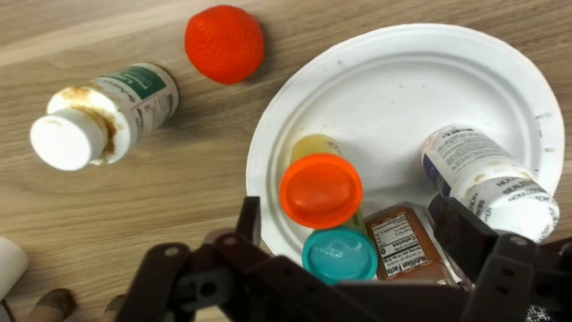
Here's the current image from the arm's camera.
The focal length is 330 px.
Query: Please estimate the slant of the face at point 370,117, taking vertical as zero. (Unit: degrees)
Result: 88
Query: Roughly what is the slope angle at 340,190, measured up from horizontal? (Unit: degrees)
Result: 3
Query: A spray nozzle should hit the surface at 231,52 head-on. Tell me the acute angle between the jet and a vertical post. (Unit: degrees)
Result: 21
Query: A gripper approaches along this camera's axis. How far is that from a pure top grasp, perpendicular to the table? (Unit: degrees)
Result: 26
